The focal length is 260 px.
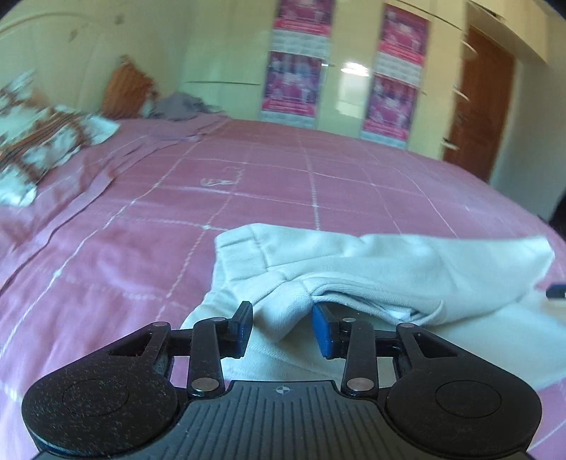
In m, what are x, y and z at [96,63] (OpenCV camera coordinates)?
(-0.668, -0.654, 0.609)

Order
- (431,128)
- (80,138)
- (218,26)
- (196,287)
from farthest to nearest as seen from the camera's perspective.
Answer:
(431,128) → (218,26) → (80,138) → (196,287)

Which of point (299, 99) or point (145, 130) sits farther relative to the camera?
point (299, 99)

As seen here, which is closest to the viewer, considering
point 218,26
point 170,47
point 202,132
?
point 202,132

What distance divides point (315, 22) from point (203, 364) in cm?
211.2

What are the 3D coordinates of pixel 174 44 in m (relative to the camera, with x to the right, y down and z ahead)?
(-0.678, -1.262, 1.227)

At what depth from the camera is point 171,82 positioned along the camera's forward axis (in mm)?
1339

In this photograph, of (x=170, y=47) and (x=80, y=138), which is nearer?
(x=80, y=138)

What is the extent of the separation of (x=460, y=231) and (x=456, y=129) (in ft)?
8.29

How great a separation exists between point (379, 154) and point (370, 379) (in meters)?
1.10

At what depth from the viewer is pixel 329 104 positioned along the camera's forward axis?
5.790 ft

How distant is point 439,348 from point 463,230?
0.58 metres

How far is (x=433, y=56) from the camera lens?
1484 millimetres

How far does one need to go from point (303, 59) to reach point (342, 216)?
1.68 meters

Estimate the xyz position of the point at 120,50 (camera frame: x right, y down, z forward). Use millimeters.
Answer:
(-659, -788, 710)

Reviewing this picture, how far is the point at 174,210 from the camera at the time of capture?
15.39 inches

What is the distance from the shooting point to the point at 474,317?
0.20m

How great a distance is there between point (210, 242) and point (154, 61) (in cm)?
131.5

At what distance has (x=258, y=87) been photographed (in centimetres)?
168.0

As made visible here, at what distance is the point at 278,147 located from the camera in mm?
785

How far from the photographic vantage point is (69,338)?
0.17 meters

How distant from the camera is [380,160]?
0.91 metres
